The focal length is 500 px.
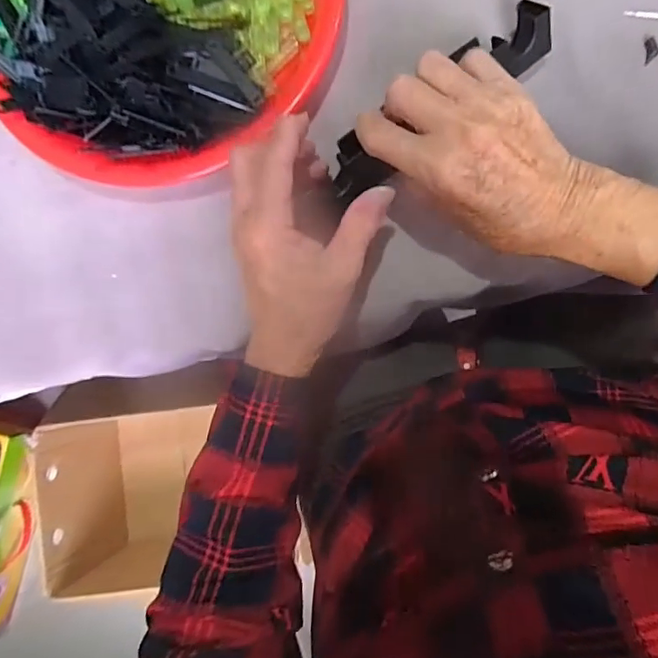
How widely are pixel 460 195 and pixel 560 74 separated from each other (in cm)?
14.8

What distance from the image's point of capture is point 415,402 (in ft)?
1.321

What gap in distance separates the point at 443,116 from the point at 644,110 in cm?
16.8

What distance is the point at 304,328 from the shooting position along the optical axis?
0.938ft

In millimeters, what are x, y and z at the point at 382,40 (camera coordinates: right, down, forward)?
(40, -204, 338)

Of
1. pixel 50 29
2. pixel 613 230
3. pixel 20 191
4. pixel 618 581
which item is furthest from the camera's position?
pixel 20 191

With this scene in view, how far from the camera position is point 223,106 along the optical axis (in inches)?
13.04

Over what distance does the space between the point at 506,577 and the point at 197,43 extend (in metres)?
0.358

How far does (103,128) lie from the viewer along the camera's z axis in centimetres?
33.9

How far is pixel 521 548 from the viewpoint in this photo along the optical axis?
22.9 cm

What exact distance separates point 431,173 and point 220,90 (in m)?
0.170

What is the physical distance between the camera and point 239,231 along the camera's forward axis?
296mm

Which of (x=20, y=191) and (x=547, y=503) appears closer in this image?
(x=547, y=503)

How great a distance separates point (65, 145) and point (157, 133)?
0.072m

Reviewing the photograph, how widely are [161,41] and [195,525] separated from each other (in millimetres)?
300

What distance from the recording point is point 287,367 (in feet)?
0.969

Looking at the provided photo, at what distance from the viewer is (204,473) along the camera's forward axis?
0.315 metres

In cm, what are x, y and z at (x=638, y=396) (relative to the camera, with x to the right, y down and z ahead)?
(23.7, 5.1, 35.1)

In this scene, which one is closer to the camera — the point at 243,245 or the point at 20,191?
the point at 243,245

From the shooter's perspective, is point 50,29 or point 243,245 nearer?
point 243,245

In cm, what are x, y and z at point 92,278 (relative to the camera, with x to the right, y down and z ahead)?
(-16.6, -3.8, 38.3)

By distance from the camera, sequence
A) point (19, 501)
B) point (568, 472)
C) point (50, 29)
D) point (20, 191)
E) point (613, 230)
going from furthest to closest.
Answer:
point (19, 501) → point (20, 191) → point (50, 29) → point (568, 472) → point (613, 230)

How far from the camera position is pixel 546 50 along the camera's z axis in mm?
300
